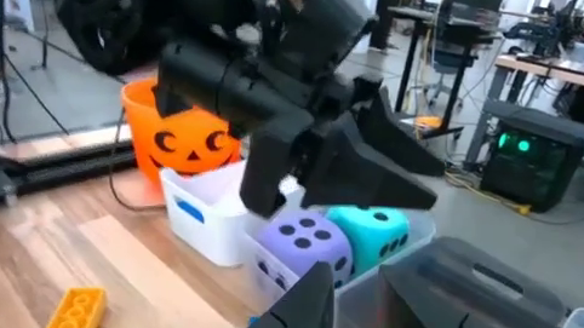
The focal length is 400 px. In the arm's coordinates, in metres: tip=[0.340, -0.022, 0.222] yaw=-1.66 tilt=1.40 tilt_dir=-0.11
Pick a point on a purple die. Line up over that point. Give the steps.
Purple die: pixel (307, 245)
Where the gripper would land: below the picture
Gap right in the picture ≈ -0.007 m
Gap up in the picture ≈ 0.231 m
Picture right, in the arm's axes = (cos(yaw), sin(yaw)) = (cos(-1.66), sin(-1.66)) = (-0.089, -0.996)
Picture up, in the arm's axes = (-sin(yaw), cos(yaw)) = (0.996, -0.089)
Move = gap right × picture right + gap up × picture up = -0.007 × (-0.089, -0.996) + 0.231 × (0.996, -0.089) = (0.231, -0.014) m
Target = tip + move = (0.340, -0.022) + (0.231, -0.014) = (0.571, -0.036) m
Length of the move = √(0.231² + (-0.014)²) = 0.231 m
Already lined up (within 0.02 m)? 0.231 ≥ 0.02, so no
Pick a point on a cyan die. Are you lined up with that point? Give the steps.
Cyan die: pixel (373, 230)
Where the gripper would land: below the picture
Gap right in the picture ≈ 0.064 m
Gap up in the picture ≈ 0.273 m
Picture right, in the arm's axes = (cos(yaw), sin(yaw)) = (cos(-1.66), sin(-1.66)) = (-0.089, -0.996)
Picture up, in the arm's axes = (-sin(yaw), cos(yaw)) = (0.996, -0.089)
Move = gap right × picture right + gap up × picture up = 0.064 × (-0.089, -0.996) + 0.273 × (0.996, -0.089) = (0.266, -0.088) m
Target = tip + move = (0.340, -0.022) + (0.266, -0.088) = (0.606, -0.110) m
Length of the move = √(0.266² + (-0.088)²) = 0.280 m
Lined up (within 0.02 m)? 0.280 ≥ 0.02, so no
